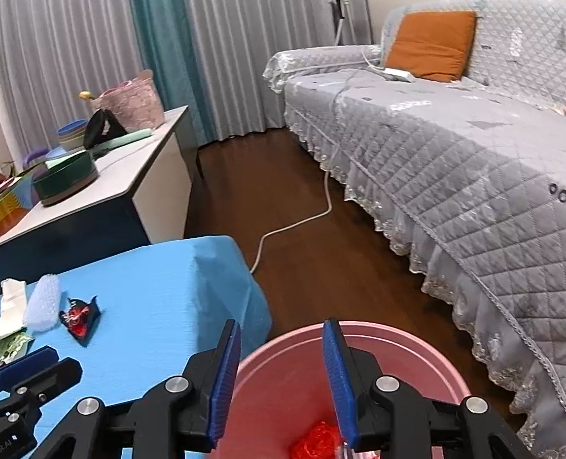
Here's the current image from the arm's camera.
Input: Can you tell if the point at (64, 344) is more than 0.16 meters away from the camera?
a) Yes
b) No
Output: a
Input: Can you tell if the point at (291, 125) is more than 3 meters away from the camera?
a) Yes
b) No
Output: b
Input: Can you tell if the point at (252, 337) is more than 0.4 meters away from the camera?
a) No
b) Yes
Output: b
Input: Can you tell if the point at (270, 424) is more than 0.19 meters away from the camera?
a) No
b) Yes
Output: b
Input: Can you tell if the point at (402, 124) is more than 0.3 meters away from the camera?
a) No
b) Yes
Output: b
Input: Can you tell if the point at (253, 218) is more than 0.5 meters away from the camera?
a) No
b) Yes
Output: b
